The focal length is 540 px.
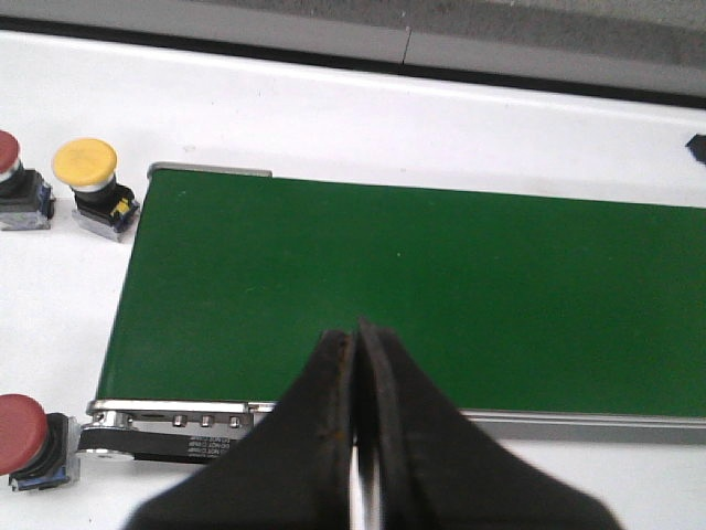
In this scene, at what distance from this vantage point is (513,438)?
14.12 inches

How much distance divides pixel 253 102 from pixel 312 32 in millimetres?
84

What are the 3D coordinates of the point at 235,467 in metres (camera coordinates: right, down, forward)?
(-0.014, 0.028, 0.066)

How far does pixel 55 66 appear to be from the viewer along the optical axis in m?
0.474

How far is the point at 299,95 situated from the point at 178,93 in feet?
0.346

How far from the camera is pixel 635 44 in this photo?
18.98 inches

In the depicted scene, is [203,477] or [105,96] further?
[105,96]

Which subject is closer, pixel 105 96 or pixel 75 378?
pixel 75 378

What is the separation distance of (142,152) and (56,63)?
0.423 ft

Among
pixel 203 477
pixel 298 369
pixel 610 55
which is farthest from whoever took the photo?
pixel 610 55

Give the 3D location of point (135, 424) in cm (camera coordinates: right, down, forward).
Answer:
(-11.2, 9.4, 28.0)

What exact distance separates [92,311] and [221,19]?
275 millimetres

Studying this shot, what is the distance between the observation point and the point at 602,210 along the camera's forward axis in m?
0.377

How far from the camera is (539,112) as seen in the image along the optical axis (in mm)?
519

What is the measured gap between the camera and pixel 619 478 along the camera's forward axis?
354 mm

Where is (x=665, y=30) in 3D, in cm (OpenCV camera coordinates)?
(26.7, -18.0, 46.6)

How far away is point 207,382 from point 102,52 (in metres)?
0.350

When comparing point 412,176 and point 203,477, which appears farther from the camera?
point 412,176

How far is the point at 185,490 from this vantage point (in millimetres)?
60

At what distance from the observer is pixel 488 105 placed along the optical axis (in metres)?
0.515

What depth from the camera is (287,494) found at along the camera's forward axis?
6.0cm

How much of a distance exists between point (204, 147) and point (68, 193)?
0.107 m

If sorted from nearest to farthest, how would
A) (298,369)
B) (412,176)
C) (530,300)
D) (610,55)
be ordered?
(298,369)
(530,300)
(412,176)
(610,55)
